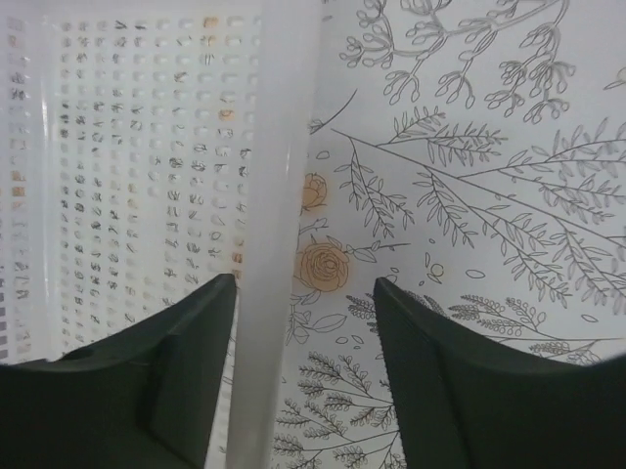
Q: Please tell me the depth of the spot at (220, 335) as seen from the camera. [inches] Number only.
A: 4.9
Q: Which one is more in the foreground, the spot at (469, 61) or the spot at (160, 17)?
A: spot at (469, 61)
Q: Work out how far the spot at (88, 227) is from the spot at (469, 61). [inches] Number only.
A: 9.9
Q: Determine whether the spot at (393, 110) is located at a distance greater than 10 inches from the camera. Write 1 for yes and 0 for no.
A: 0
